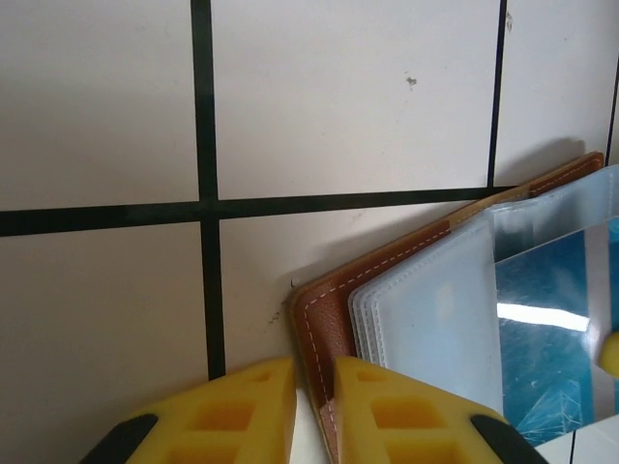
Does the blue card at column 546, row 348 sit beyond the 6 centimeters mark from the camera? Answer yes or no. yes
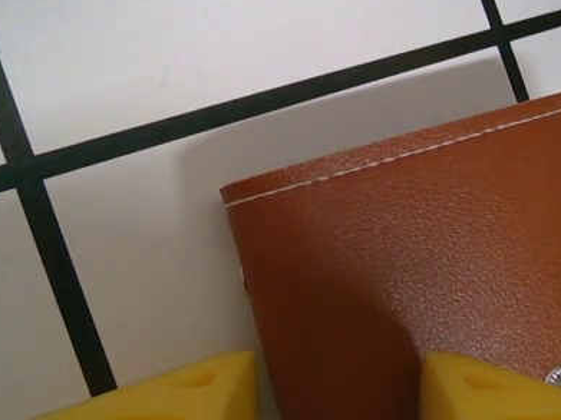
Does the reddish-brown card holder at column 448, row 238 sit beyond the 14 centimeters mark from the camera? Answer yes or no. no
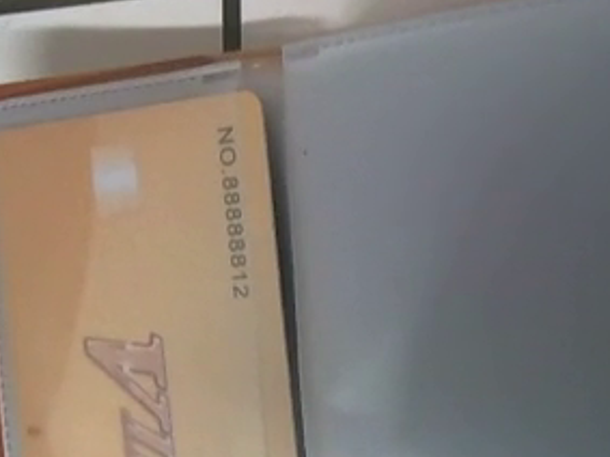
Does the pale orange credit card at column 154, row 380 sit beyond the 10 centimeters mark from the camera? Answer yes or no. yes
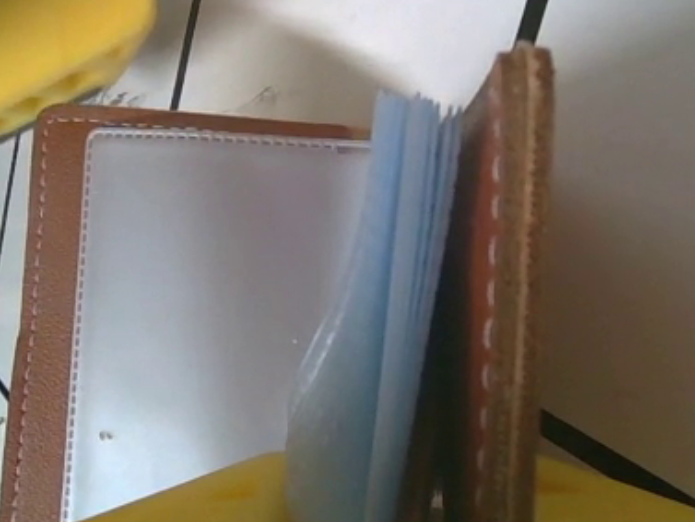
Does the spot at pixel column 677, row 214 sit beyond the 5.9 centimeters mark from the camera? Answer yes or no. yes
